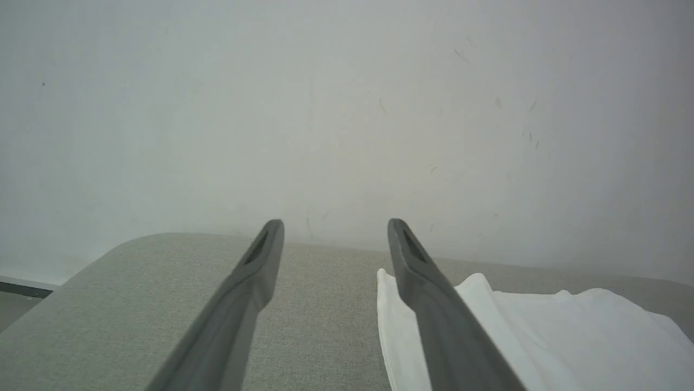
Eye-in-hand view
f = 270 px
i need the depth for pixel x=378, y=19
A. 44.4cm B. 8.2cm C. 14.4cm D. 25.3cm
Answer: A. 44.4cm
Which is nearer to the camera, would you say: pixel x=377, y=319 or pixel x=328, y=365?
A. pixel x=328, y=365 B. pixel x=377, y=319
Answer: A. pixel x=328, y=365
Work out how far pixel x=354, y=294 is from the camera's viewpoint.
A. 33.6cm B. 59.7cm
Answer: A. 33.6cm
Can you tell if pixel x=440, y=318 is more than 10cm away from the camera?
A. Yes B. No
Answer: B. No
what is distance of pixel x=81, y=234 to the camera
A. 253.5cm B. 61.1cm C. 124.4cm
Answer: B. 61.1cm
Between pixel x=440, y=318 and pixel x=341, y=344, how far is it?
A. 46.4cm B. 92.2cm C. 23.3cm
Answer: C. 23.3cm
